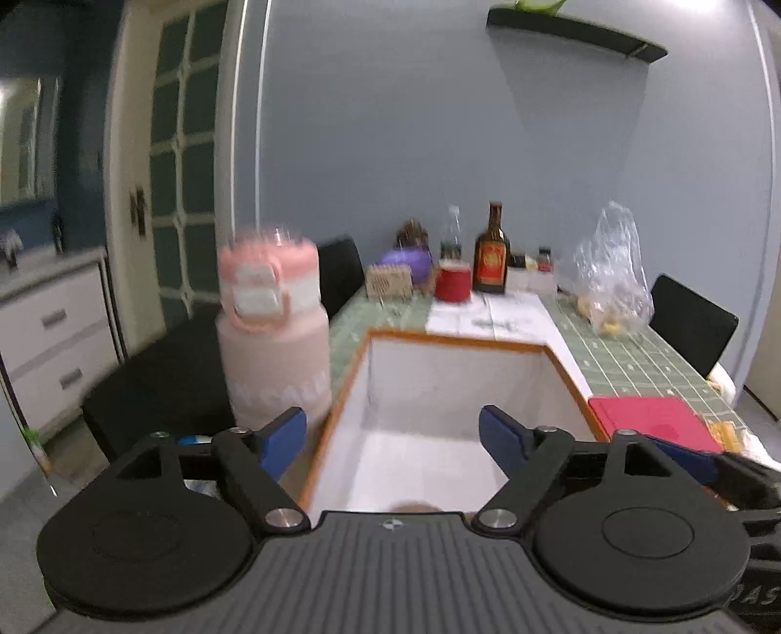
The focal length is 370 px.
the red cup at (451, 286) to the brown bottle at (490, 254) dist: 6.5 inches
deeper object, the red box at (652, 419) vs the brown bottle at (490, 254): the brown bottle
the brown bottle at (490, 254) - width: 3.7 inches
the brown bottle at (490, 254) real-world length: 9.7 inches
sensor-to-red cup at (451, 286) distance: 33.6 inches
